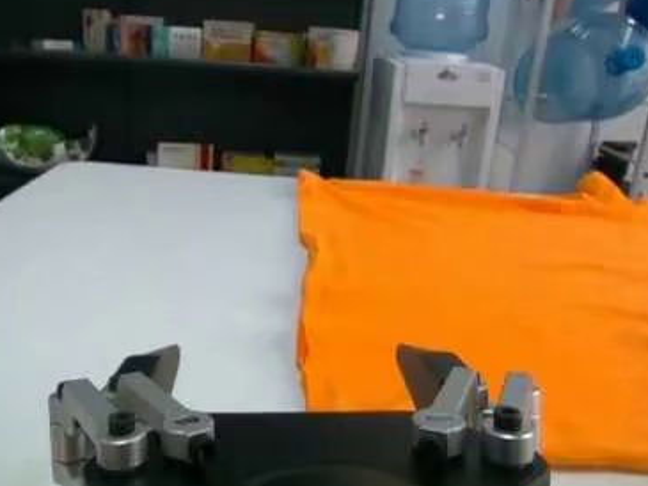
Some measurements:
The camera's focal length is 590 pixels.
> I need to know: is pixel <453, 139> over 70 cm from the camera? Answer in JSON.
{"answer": true}
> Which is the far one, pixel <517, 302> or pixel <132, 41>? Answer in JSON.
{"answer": "pixel <132, 41>"}
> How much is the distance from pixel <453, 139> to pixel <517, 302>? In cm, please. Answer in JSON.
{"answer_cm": 123}
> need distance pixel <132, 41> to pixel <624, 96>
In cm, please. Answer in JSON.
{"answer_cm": 135}
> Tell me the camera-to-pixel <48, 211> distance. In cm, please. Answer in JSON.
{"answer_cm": 50}
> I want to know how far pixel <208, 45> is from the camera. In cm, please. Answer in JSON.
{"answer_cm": 168}
